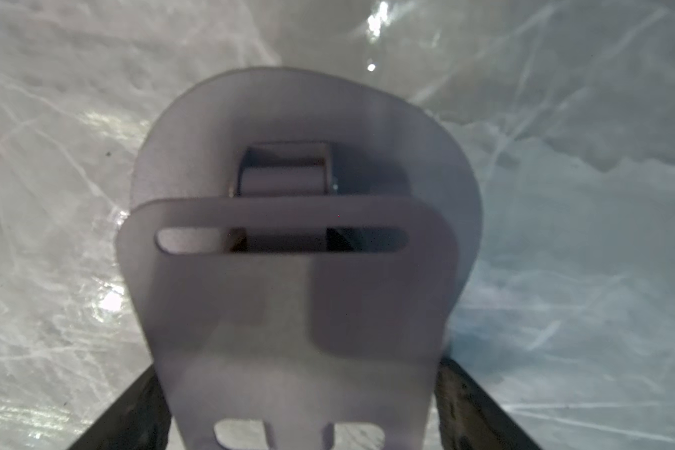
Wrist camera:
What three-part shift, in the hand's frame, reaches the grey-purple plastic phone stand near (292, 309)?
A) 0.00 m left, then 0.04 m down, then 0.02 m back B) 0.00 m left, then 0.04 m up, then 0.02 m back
B)
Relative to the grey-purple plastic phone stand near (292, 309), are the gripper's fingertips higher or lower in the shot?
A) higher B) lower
B)
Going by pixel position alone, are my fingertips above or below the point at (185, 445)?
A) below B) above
B)
